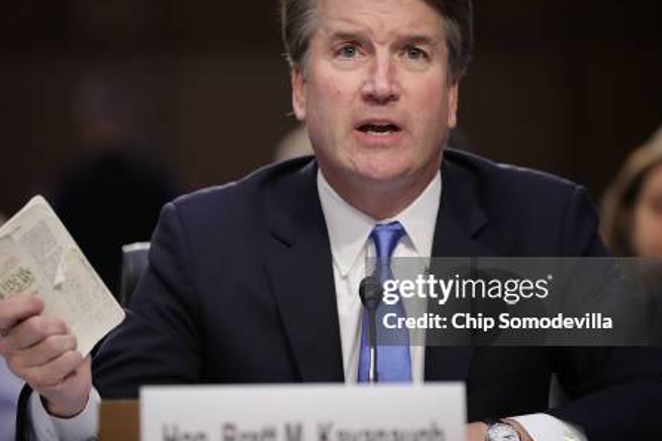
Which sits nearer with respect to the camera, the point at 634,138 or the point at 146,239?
the point at 146,239

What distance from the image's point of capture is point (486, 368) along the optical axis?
4.34 meters

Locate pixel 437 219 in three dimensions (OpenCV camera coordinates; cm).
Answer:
(19, 0, 450)

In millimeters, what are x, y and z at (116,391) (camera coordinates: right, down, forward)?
(-357, 284, 4296)

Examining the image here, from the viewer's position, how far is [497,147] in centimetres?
1388

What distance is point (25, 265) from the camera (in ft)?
11.5

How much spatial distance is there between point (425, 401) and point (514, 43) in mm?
11145

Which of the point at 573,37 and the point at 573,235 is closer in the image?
the point at 573,235

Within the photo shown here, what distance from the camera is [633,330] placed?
441cm

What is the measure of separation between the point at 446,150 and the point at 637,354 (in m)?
0.67

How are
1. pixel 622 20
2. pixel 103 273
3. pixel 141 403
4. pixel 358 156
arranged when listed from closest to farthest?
pixel 141 403, pixel 358 156, pixel 103 273, pixel 622 20

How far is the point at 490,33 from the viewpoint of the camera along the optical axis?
14.0 metres

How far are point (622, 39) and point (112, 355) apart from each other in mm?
9875

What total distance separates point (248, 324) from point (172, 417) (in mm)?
1448

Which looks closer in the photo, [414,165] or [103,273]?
[414,165]

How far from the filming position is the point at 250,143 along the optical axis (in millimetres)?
14720

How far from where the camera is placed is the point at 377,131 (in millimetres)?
4373

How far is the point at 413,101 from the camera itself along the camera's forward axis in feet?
14.2

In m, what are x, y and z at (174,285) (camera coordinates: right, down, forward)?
(-0.27, 0.11, 4.42)

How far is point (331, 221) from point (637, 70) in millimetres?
9770

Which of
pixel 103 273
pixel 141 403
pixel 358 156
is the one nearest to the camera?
pixel 141 403

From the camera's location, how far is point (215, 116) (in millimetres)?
14798

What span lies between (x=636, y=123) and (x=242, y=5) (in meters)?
2.32
